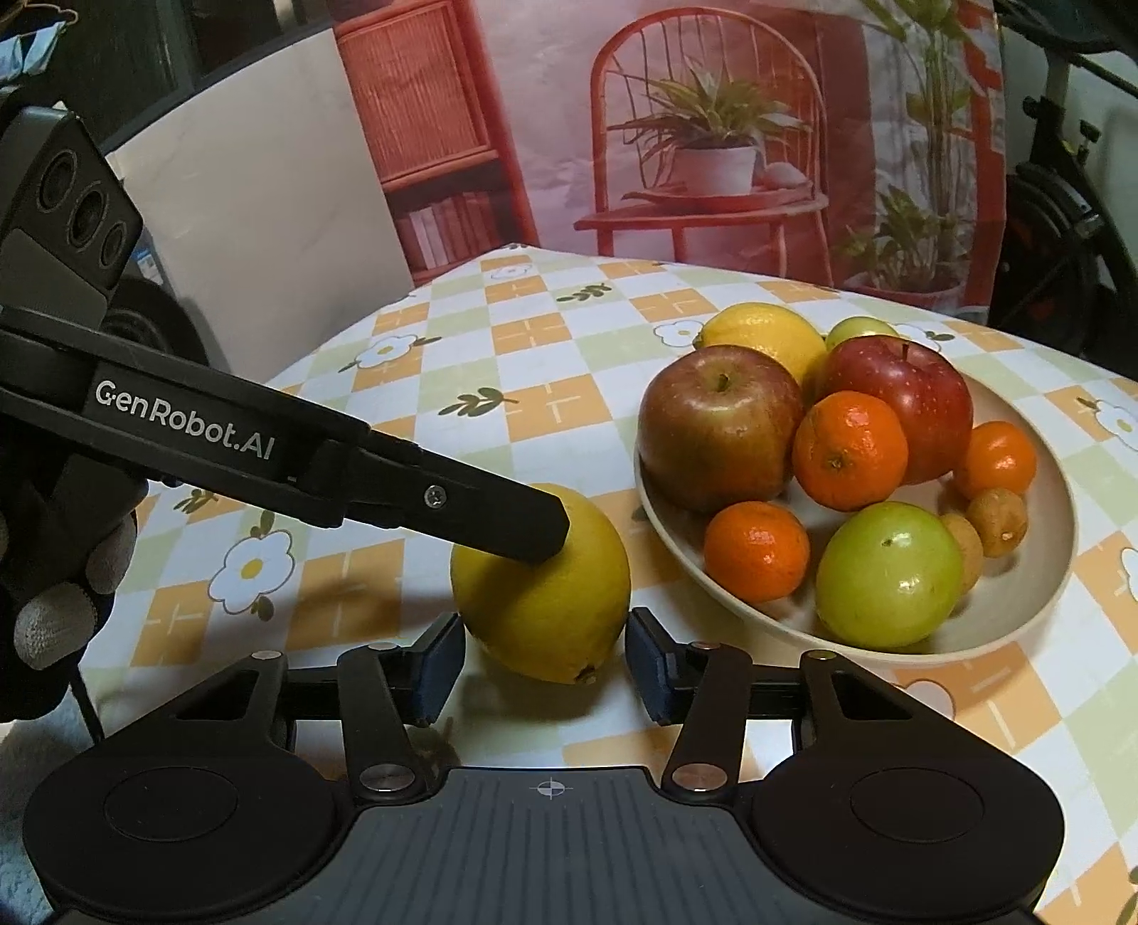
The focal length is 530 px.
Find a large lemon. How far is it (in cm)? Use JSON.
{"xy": [551, 621], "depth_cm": 13.1}
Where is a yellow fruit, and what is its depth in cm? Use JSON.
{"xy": [776, 332], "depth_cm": 20.7}
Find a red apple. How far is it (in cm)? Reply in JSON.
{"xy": [720, 415], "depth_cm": 16.9}
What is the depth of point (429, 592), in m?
0.212
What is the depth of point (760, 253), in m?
0.804
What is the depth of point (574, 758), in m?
0.149
